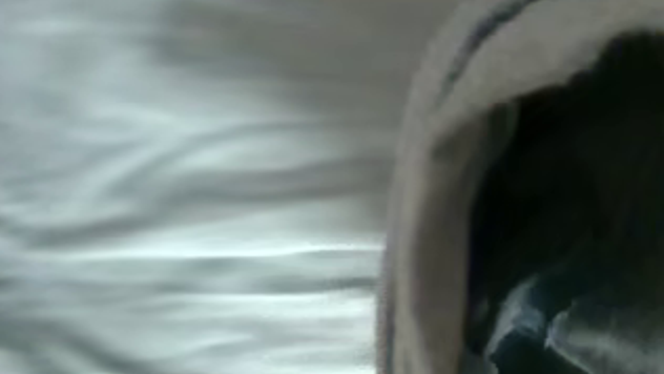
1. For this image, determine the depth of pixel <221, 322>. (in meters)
0.233
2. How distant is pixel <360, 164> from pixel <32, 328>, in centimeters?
13.4
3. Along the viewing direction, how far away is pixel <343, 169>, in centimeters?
20.4
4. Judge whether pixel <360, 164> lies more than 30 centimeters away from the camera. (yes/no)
No.
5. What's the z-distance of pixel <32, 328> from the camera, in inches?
10.0
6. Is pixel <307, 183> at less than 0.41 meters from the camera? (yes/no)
Yes.
